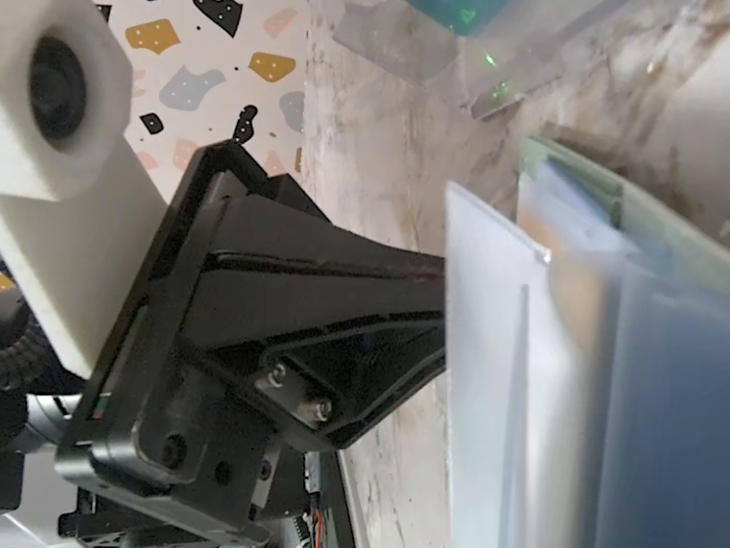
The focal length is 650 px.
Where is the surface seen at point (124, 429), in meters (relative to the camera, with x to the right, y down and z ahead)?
(-0.051, 0.033, 0.156)

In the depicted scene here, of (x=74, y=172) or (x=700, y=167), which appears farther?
(x=74, y=172)

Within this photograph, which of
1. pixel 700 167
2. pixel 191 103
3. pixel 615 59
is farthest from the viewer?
pixel 191 103

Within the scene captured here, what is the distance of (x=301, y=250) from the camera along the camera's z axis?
17.3cm

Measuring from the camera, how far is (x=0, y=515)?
0.270 metres

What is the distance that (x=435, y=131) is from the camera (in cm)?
24.4

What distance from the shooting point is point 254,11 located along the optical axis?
0.633m

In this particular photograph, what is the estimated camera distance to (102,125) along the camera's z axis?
0.141m

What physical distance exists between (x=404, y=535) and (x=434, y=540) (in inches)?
1.79

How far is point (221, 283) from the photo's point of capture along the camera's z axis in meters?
0.172

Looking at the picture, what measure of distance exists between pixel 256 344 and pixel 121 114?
2.17 inches

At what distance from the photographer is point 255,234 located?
17.8 centimetres

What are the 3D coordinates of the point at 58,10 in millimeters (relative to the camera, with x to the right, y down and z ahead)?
(-50, -42, 128)

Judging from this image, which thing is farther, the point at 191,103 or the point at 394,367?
the point at 191,103

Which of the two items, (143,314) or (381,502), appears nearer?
(143,314)

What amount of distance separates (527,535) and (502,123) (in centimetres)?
11.4

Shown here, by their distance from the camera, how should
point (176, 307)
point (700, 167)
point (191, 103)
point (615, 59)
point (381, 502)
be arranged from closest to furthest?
point (700, 167)
point (615, 59)
point (176, 307)
point (381, 502)
point (191, 103)

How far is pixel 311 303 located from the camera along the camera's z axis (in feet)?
0.538

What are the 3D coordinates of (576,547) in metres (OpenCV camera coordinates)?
(0.034, 0.042, 0.098)

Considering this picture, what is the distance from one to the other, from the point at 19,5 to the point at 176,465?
0.093 meters

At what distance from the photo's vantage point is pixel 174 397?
164 mm

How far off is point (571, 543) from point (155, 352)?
106mm
